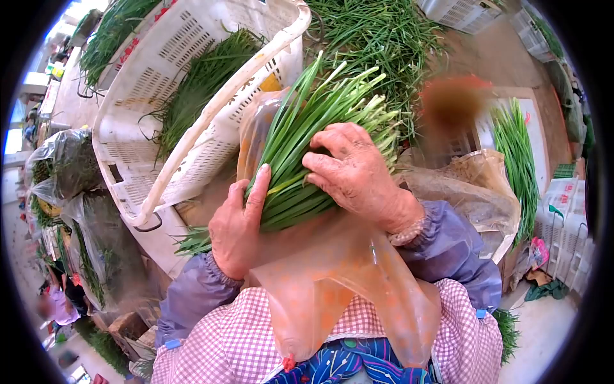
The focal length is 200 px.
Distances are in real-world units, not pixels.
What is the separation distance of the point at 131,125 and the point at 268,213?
72.2cm

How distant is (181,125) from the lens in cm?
58.7

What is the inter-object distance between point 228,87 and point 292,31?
162 mm

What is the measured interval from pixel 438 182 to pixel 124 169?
0.901 metres

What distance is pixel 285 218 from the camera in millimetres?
269

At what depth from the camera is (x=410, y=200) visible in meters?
0.217

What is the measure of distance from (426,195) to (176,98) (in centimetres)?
96.1

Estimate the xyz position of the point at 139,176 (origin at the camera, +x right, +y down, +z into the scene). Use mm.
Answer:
(-553, -62, 495)

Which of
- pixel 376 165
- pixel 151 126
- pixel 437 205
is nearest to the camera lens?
pixel 376 165

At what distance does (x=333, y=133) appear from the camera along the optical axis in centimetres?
20.4

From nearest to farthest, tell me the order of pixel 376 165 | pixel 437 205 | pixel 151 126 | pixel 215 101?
1. pixel 376 165
2. pixel 437 205
3. pixel 215 101
4. pixel 151 126

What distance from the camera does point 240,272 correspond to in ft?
0.802

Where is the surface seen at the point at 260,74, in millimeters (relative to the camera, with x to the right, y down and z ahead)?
(-89, -263, 366)

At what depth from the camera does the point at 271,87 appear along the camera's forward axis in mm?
444

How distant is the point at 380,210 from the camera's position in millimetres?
214

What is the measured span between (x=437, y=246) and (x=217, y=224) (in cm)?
28.3

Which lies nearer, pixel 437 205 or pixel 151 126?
pixel 437 205

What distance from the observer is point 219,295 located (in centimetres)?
22.3

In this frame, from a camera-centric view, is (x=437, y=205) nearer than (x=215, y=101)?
Yes

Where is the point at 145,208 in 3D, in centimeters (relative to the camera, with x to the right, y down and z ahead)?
(-36.1, 3.4, 34.7)

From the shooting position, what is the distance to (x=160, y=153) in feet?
2.012

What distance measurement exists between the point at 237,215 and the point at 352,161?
15.3 cm
